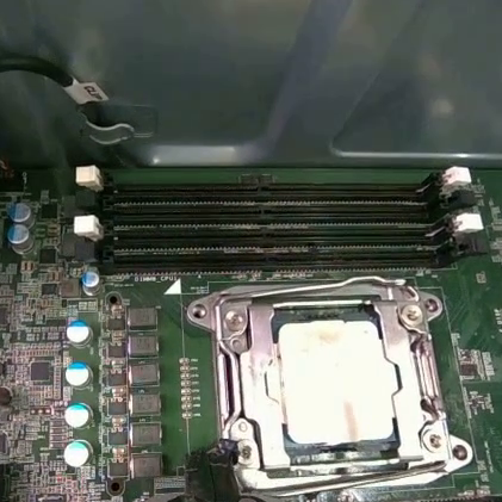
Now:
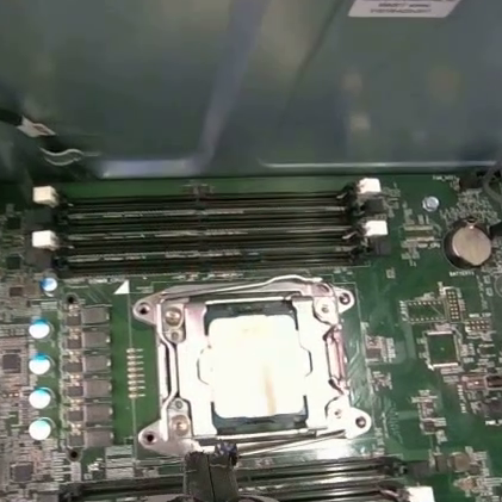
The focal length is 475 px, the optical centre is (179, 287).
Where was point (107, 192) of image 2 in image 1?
[158, 179]
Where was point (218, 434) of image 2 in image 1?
[292, 464]
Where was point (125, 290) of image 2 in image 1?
[177, 290]
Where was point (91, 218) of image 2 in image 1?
[139, 207]
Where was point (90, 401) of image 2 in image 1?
[136, 420]
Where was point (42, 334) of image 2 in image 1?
[79, 338]
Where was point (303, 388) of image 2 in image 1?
[391, 409]
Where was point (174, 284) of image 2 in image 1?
[234, 284]
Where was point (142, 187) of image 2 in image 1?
[195, 176]
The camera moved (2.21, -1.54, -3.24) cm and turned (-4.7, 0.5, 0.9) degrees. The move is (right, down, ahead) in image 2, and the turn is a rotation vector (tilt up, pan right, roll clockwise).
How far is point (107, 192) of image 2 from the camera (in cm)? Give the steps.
Same point in image 1: (158, 179)
Lens distortion: small
With the camera's turn undone = (158, 179) rotated by (4.7, -0.5, -0.9) degrees = (151, 137)
Shift in y = 137 - 192 = -55 px
Pixels from centre = 137 - 287 = -150 px
Depth = (focal length * move down - pixels from centre * move ahead) / shift = (475 * (-1.54) - (-150) * (-3.24)) / (-55) = (-731.5 - 486) / (-55) = -1217.5 / (-55) = 22.1 cm
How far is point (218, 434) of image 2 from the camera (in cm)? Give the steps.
Same point in image 1: (292, 464)
Lens distortion: small
With the camera's turn undone = (292, 464) rotated by (4.7, -0.5, -0.9) degrees = (287, 419)
Shift in x = 287 - 218 = 69 px
Pixels from centre = 287 - 179 = 108 px
Depth = (focal length * move right - pixels from centre * move ahead) / shift = (475 * 2.21 - 108 * (-3.24)) / 69 = (1049.75 - (-349.92)) / 69 = 1399.67 / 69 = 20.3 cm
